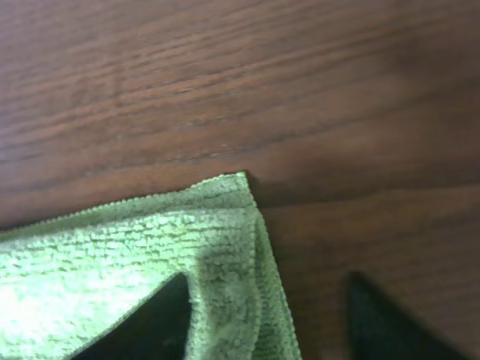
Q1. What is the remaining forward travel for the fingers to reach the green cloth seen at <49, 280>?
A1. 2.2 centimeters

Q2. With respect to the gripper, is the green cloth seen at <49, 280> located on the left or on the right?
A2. Left

